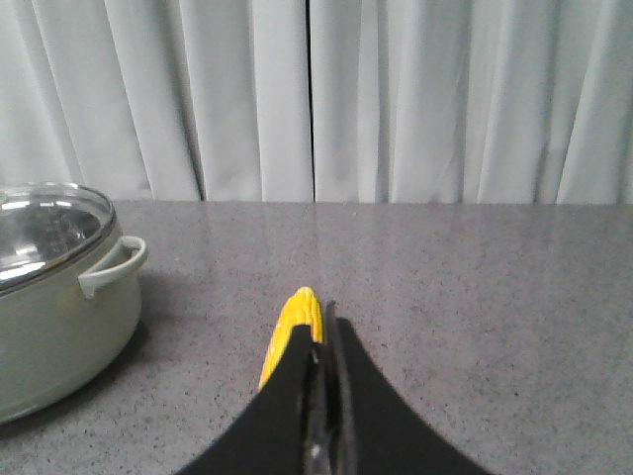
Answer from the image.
The picture puts point (372, 112) at a depth of 753 millimetres.
Point (389, 332) and point (257, 208) are 373 millimetres apart.
The distance from the camera to point (202, 345) is 511 millimetres.
Taking depth into account, point (592, 334) and point (372, 112) are 427 millimetres apart.
The distance separating point (202, 345) and point (561, 248) is roughly 484 millimetres.
Comparing point (561, 248) with point (592, 334), the nearer to the camera is point (592, 334).
Ranking point (257, 208) and point (389, 332) by depth, the farther comes out as point (257, 208).
